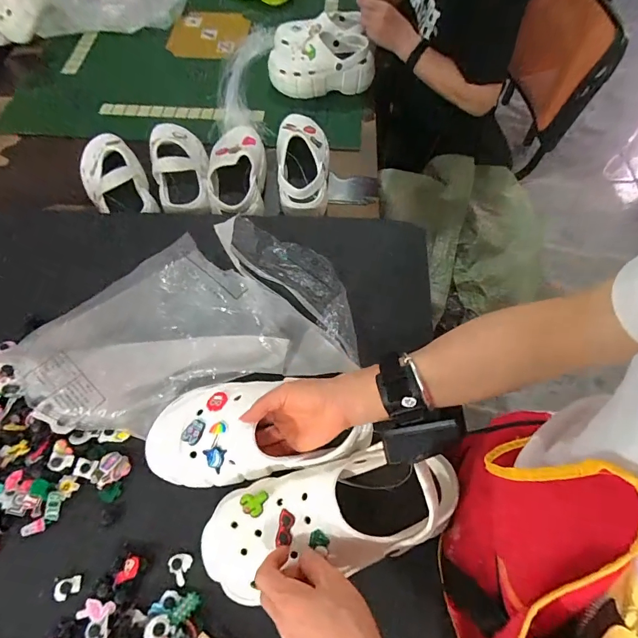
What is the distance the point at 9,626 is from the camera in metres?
0.417

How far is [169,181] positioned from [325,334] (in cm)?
44.6

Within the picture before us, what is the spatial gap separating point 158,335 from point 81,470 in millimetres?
199

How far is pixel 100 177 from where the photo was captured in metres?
0.731

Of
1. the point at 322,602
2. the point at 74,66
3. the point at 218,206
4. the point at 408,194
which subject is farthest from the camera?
the point at 74,66

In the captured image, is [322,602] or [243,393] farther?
[243,393]

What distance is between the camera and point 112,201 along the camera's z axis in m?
0.746

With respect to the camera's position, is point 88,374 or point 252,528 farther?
point 88,374

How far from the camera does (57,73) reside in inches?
44.06

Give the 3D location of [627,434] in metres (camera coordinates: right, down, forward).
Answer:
(0.145, 0.054, 0.187)

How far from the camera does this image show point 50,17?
121.1cm

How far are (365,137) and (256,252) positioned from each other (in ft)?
1.608

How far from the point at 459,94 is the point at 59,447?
1016mm

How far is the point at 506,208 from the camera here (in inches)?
35.34

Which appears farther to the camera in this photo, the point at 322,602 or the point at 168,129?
the point at 168,129

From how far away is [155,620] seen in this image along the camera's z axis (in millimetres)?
406

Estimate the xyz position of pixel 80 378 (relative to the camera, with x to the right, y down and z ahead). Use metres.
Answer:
(-0.257, 0.064, 0.429)

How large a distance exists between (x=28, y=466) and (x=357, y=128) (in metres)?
0.869

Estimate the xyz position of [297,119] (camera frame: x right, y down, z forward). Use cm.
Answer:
(-4.5, -41.7, 83.2)

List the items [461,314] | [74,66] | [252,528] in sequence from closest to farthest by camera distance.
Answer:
[252,528] → [461,314] → [74,66]

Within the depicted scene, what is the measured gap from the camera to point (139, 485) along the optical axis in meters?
0.474

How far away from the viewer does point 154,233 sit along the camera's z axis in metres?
0.682

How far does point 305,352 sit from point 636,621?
1.368ft
